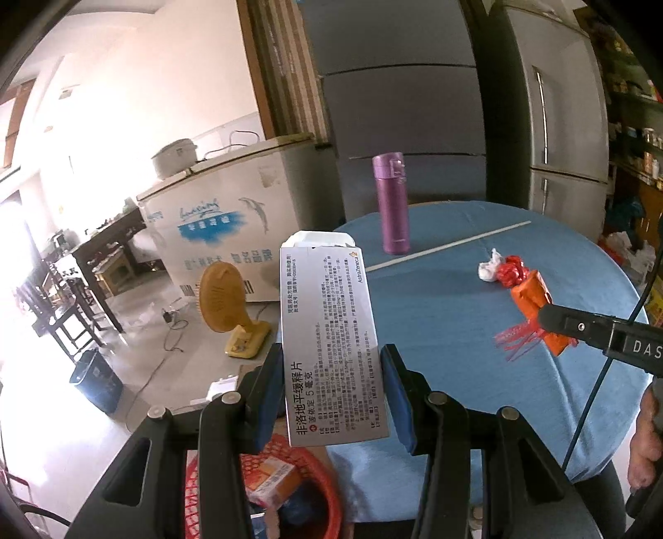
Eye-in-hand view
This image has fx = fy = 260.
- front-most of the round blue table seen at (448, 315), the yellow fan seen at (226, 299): the round blue table
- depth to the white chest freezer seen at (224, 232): 123 centimeters
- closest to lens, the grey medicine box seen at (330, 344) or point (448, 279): the grey medicine box seen at (330, 344)
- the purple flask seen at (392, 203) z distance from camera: 49 centimeters
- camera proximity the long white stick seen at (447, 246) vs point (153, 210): the long white stick seen at (447, 246)
